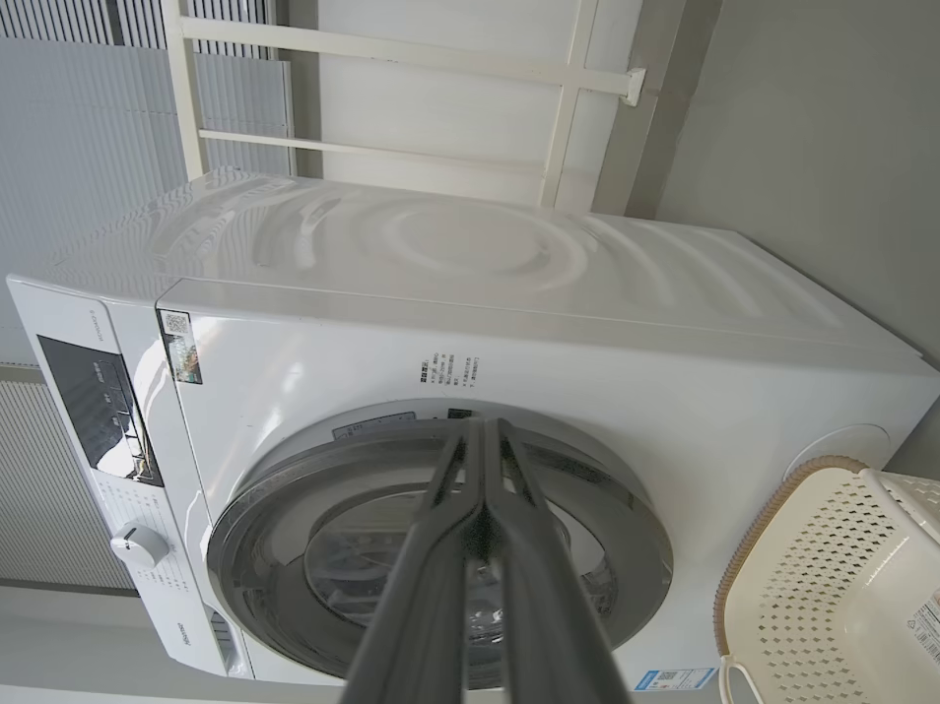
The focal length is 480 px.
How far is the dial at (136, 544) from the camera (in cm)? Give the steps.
True size ≈ 5.5 cm
Edge pixels: (121, 529), (156, 564)
Size in the image = √((156 - 121)² + (564 - 529)²) = 49 px
Distance from the camera = focal length · true size / size in the image = 480 · 5.5 / 49 = 53.9 cm
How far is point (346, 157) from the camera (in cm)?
117.1
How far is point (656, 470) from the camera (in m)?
0.472
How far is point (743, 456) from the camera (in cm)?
46.7
